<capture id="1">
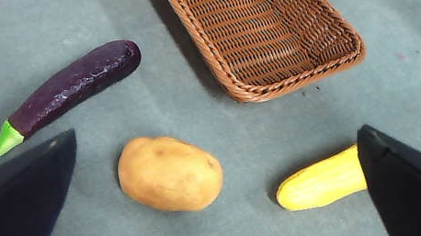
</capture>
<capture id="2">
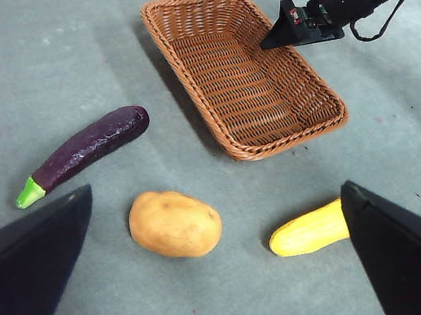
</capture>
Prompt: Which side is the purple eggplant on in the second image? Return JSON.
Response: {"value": "left"}

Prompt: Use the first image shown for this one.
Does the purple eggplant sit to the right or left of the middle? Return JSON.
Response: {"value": "left"}

